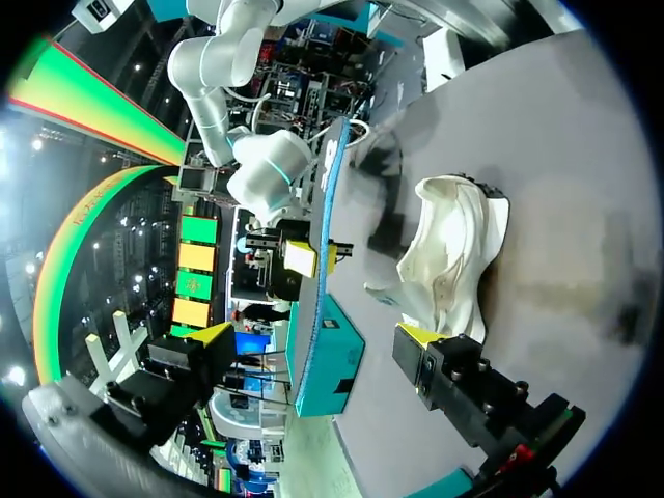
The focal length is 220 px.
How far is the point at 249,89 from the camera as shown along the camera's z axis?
7.070ft

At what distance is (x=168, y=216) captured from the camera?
18.757 feet

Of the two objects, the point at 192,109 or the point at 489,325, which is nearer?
the point at 489,325

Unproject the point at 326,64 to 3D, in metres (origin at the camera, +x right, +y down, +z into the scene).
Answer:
(0.048, -3.356, 2.989)

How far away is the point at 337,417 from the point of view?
1.887ft

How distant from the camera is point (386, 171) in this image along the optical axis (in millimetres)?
528

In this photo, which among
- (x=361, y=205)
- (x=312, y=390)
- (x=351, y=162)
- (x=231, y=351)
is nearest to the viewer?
(x=231, y=351)

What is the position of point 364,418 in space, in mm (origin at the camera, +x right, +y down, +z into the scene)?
(105, 438, 431)

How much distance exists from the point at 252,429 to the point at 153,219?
6.688m

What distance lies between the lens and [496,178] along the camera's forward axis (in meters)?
0.219

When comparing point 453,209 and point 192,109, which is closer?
point 453,209

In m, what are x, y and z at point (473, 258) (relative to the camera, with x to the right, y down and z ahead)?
(0.158, 0.011, 0.193)

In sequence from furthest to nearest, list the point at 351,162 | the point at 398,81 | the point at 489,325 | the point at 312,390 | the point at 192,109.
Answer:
1. the point at 398,81
2. the point at 351,162
3. the point at 312,390
4. the point at 192,109
5. the point at 489,325

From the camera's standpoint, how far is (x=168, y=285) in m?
6.067

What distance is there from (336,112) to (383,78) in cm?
77.0

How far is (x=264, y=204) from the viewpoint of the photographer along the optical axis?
1.323ft

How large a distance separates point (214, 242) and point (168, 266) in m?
1.941

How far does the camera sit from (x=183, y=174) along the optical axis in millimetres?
1960

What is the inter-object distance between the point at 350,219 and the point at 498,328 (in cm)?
60.0

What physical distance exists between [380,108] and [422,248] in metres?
2.498

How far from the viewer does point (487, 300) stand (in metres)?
0.221

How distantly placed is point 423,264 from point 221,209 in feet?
22.738
